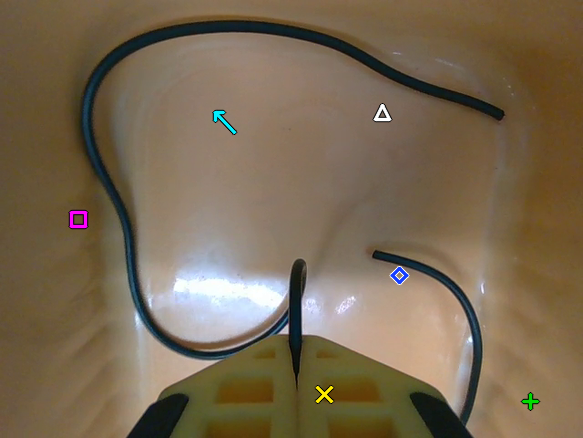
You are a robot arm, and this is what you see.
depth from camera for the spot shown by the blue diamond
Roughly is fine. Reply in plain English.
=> I'd say 129 mm.
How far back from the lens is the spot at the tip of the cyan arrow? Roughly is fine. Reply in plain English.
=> Roughly 115 mm.
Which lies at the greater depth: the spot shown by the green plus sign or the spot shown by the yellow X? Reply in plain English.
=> The more distant is the spot shown by the green plus sign.
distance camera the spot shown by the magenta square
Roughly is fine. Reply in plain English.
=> 109 mm from the camera.
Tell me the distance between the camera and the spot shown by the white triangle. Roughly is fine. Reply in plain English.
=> The spot shown by the white triangle sits about 116 mm away.
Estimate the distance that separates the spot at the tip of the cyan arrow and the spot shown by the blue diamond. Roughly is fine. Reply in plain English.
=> Straight line: 85 mm.
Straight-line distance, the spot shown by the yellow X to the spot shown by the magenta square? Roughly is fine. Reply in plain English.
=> 90 mm
